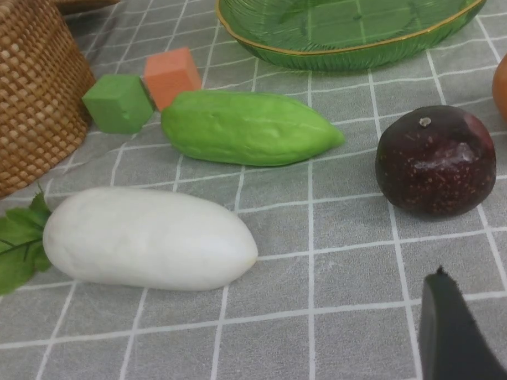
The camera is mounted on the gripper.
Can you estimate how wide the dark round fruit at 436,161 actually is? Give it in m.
Approximately 0.062 m.
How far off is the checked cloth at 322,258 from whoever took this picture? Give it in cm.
Its depth is about 27.8 cm.
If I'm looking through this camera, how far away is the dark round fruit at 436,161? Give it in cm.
I'd estimate 25.3 cm.
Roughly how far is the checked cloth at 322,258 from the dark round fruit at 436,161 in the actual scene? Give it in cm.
Somewhere around 8.1 cm.
